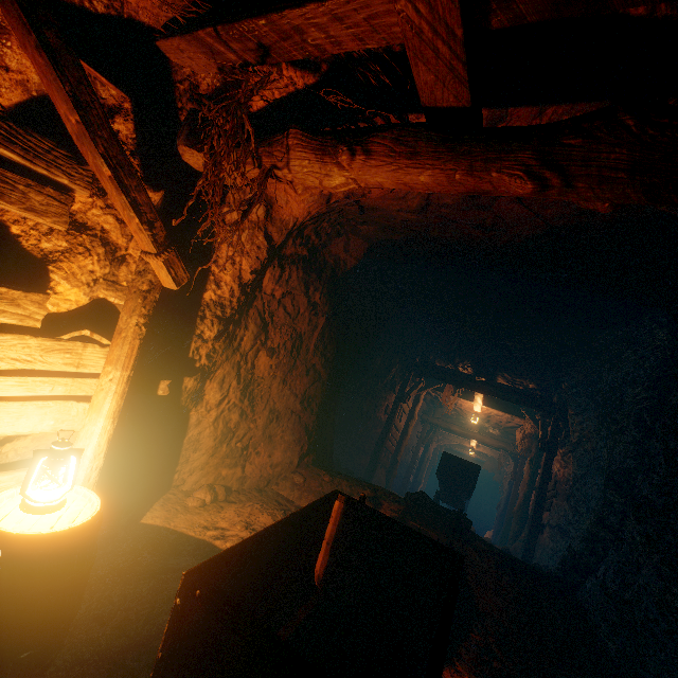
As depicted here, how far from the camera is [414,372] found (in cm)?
1068

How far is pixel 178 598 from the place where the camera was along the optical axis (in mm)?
1401

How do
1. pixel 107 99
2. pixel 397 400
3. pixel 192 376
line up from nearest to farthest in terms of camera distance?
1. pixel 107 99
2. pixel 192 376
3. pixel 397 400

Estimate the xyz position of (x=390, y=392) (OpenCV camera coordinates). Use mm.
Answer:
(1613, 1679, 10641)

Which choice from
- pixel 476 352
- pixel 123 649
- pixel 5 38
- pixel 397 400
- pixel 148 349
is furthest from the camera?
pixel 397 400

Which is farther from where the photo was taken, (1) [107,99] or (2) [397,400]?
(2) [397,400]

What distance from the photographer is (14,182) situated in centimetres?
209

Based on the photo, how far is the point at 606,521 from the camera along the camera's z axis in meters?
4.85

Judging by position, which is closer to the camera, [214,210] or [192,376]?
[214,210]

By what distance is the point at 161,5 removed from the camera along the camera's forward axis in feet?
6.77

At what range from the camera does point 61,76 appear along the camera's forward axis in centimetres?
185

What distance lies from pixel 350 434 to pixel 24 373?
7.95m

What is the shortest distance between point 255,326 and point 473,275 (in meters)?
4.53

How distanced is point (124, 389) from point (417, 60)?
9.79 feet

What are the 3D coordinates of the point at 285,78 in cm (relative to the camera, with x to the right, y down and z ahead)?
(-38, -183, 238)

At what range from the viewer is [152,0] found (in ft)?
6.59

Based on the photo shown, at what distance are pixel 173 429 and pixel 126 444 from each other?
66cm

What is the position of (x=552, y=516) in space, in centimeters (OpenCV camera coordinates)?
(588, 489, 934)

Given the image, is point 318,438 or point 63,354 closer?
point 63,354

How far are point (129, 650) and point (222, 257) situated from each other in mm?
3455

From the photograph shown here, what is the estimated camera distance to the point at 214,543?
12.7 ft

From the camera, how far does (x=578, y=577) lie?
4.68 metres

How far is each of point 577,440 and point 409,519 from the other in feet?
17.4
